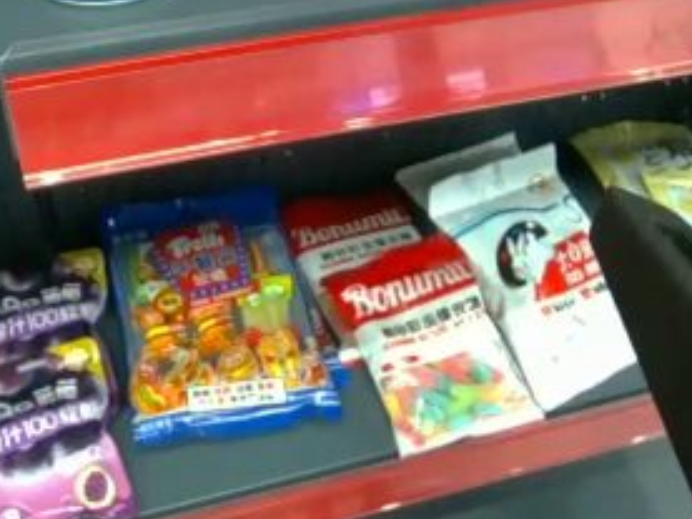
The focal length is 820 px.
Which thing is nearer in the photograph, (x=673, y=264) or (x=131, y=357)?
(x=673, y=264)

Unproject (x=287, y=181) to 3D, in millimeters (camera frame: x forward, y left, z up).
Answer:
(782, 57, 74)

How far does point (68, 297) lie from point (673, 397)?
61.9 cm

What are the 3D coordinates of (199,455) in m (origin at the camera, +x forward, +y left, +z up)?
(0.611, 0.112, -0.152)

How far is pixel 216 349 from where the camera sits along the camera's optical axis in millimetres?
641

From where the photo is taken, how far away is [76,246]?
28.51 inches

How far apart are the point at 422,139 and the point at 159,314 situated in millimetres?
328

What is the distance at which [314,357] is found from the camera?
0.654m

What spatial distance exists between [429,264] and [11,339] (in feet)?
1.183

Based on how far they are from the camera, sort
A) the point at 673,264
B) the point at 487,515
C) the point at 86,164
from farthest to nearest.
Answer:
the point at 487,515 > the point at 86,164 > the point at 673,264

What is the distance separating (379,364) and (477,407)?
3.28 inches

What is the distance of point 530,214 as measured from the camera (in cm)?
75.6

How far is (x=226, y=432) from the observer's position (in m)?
0.617

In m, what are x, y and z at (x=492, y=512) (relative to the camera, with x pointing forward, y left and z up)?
(1.059, -0.182, -0.322)

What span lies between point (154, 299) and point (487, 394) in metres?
0.281

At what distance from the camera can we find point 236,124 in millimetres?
294

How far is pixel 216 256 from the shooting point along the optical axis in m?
0.696

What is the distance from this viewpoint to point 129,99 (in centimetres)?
27.5

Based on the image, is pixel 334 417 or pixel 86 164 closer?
pixel 86 164

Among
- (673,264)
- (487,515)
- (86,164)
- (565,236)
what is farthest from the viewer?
(487,515)

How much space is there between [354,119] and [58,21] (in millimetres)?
116

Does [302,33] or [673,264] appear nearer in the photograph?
[673,264]

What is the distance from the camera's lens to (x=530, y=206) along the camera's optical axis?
764mm
